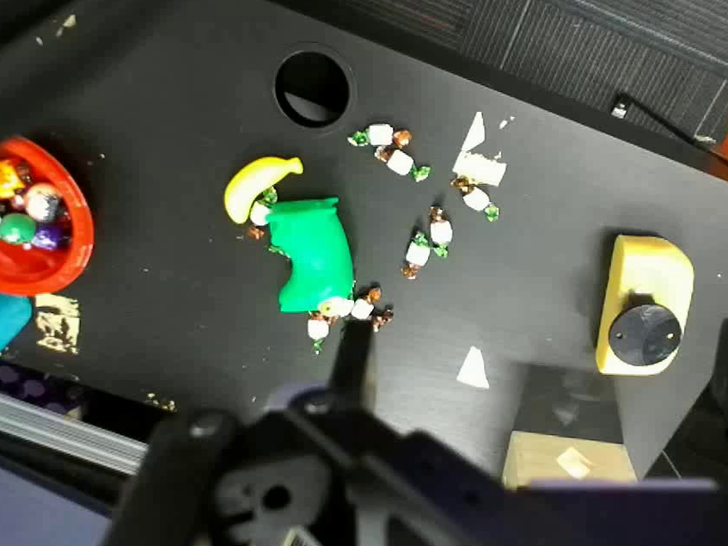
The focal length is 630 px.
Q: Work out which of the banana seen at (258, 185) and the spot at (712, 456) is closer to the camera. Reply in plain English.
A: Of the banana seen at (258, 185) and the spot at (712, 456), the one in front from the camera's view is the banana seen at (258, 185).
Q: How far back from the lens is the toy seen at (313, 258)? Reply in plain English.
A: Looking through the camera, the toy seen at (313, 258) is about 643 mm away.
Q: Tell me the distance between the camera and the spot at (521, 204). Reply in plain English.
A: From the look of it, the spot at (521, 204) is 644 mm from the camera.
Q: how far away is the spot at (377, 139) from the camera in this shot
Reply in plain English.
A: From where the picture was taken, the spot at (377, 139) is about 627 mm away.
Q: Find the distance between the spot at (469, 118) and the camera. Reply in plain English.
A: The camera sees the spot at (469, 118) at a depth of 613 mm.
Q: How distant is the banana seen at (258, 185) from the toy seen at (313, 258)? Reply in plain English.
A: The actual distance between the toy seen at (313, 258) and the banana seen at (258, 185) is close to 93 mm.
